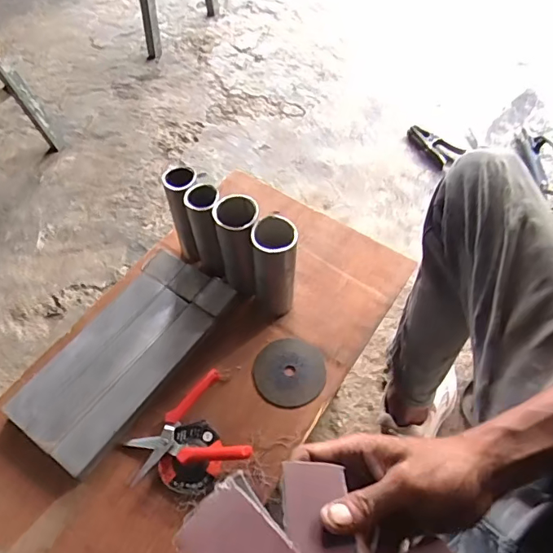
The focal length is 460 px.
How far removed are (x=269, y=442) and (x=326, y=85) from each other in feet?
4.257

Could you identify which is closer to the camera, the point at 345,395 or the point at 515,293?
the point at 515,293

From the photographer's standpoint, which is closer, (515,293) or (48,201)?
(515,293)

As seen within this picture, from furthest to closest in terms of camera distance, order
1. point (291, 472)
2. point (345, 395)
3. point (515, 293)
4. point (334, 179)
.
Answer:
point (334, 179) → point (345, 395) → point (515, 293) → point (291, 472)

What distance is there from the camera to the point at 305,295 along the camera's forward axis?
0.751 meters

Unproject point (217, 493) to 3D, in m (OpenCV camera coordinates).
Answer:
(-0.035, 0.129, 0.278)

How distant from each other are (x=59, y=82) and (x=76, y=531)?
1.516 m

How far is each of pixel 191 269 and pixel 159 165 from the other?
688 mm

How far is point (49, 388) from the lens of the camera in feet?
2.111

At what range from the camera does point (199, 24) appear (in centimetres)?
181.4

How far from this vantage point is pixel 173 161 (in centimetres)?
136.2

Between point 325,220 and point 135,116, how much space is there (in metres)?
0.932

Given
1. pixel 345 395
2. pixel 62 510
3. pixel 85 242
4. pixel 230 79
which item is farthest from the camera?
pixel 230 79

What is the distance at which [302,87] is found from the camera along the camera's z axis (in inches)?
61.71

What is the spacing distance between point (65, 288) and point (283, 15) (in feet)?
4.749

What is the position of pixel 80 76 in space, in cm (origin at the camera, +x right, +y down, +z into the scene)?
(-69.0, -70.2, 160.1)

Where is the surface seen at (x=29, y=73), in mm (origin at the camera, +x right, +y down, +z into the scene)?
(-882, -725, 1626)

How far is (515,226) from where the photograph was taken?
1.646 feet

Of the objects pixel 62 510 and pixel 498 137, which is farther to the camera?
pixel 498 137

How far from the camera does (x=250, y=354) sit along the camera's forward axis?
690mm

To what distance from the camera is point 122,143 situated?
138.5 cm

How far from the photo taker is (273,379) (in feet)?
2.199

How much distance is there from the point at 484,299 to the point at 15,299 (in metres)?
1.011
